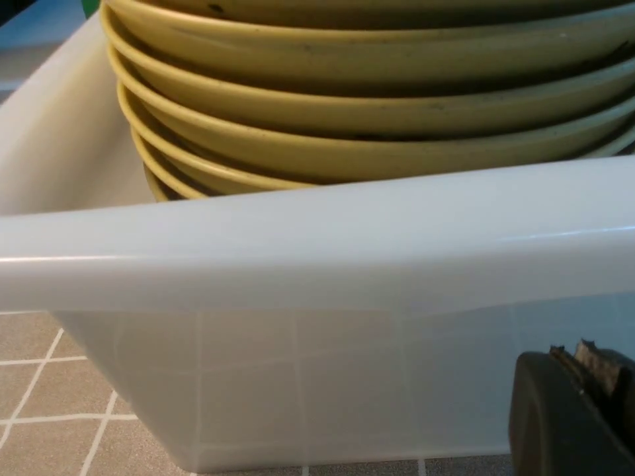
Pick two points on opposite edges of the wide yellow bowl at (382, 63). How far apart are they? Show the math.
Physical size ≈ 13.1 cm
Edges: (153, 48), (626, 48)
Apparent size = 626 − 153 = 473 px
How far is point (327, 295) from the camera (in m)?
0.12
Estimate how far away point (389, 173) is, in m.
0.16
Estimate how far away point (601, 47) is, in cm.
15.7
